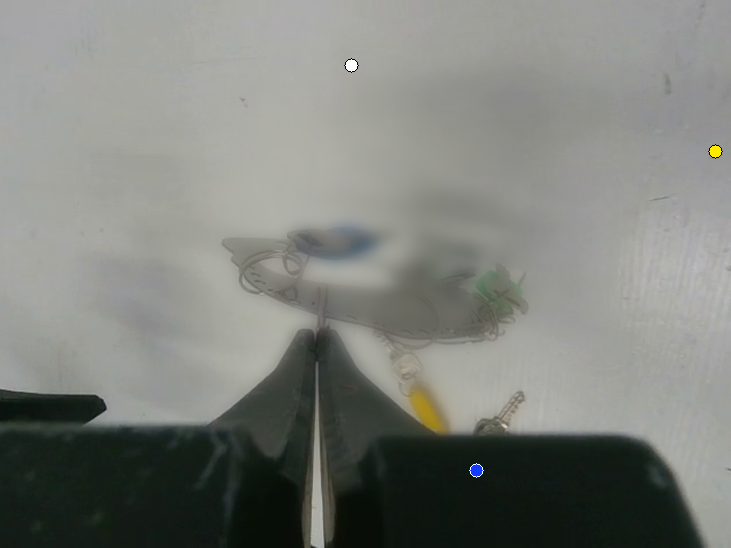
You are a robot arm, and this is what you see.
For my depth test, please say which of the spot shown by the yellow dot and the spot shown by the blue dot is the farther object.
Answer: the spot shown by the yellow dot
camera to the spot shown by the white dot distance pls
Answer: 39.6 cm
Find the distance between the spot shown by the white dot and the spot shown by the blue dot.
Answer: 40.6 cm
